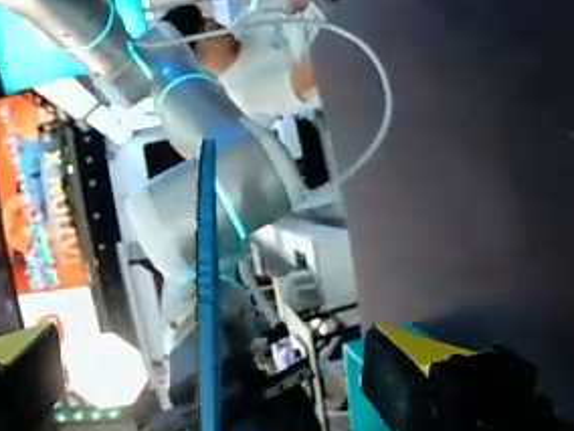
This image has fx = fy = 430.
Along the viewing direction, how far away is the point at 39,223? about 5.54 m
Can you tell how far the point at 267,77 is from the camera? about 1.44 m
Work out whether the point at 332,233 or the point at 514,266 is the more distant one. the point at 332,233
